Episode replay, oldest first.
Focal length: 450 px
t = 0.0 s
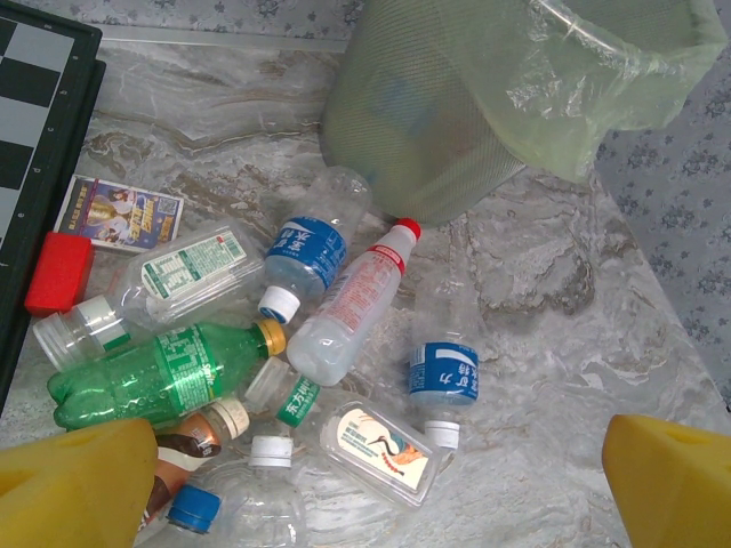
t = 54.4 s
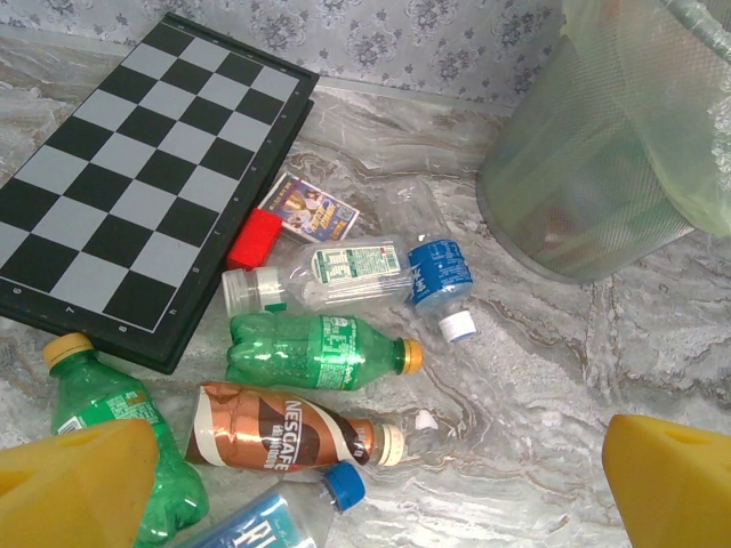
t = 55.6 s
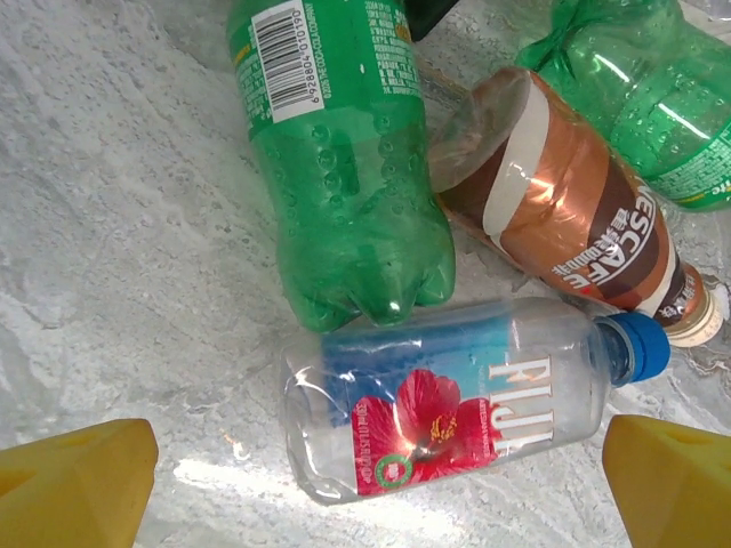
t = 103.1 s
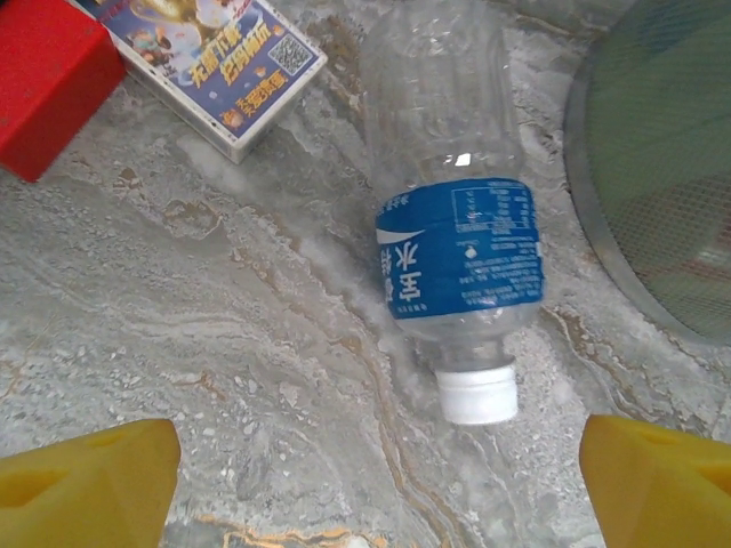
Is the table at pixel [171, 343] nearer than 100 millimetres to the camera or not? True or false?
False.
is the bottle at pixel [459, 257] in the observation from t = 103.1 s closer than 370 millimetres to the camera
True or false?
True.
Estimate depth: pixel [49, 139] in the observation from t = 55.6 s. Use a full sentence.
The z-distance from the camera to pixel [49, 139] in the observation from t = 55.6 s is 161 millimetres.
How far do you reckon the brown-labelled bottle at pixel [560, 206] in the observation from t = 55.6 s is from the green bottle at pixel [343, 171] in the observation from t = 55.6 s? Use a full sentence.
distance from the brown-labelled bottle at pixel [560, 206] in the observation from t = 55.6 s to the green bottle at pixel [343, 171] in the observation from t = 55.6 s is roughly 75 millimetres
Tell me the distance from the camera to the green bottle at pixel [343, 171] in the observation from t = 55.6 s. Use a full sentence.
The scene depth at the green bottle at pixel [343, 171] in the observation from t = 55.6 s is 135 millimetres.
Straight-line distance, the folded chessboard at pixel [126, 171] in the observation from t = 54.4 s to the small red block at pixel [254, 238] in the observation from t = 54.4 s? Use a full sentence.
Measured point to point, the folded chessboard at pixel [126, 171] in the observation from t = 54.4 s and the small red block at pixel [254, 238] in the observation from t = 54.4 s are 124 millimetres apart.
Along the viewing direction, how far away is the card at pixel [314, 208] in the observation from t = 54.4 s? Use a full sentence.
Along the camera's viewing axis, the card at pixel [314, 208] in the observation from t = 54.4 s is 454 millimetres out.
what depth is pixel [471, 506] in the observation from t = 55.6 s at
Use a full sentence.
In camera coordinates, pixel [471, 506] in the observation from t = 55.6 s has a depth of 215 millimetres.
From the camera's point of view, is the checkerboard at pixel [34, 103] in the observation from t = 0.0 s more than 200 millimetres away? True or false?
True.
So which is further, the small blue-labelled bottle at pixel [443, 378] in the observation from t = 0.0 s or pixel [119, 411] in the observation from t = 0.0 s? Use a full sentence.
In terms of distance to the camera, between the small blue-labelled bottle at pixel [443, 378] in the observation from t = 0.0 s and pixel [119, 411] in the observation from t = 0.0 s the larger belongs to the small blue-labelled bottle at pixel [443, 378] in the observation from t = 0.0 s.
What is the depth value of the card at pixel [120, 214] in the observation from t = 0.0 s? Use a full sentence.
Measured from the camera, the card at pixel [120, 214] in the observation from t = 0.0 s is 374 millimetres away.
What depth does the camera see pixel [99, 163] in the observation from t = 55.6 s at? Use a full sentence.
Pixel [99, 163] in the observation from t = 55.6 s has a depth from the camera of 165 millimetres.
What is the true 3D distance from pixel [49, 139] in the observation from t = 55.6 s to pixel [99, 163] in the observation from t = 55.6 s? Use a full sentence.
distance from pixel [49, 139] in the observation from t = 55.6 s to pixel [99, 163] in the observation from t = 55.6 s is roughly 18 millimetres
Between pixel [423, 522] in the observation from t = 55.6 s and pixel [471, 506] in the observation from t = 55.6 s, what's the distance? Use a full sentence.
From pixel [423, 522] in the observation from t = 55.6 s to pixel [471, 506] in the observation from t = 55.6 s it is 25 millimetres.
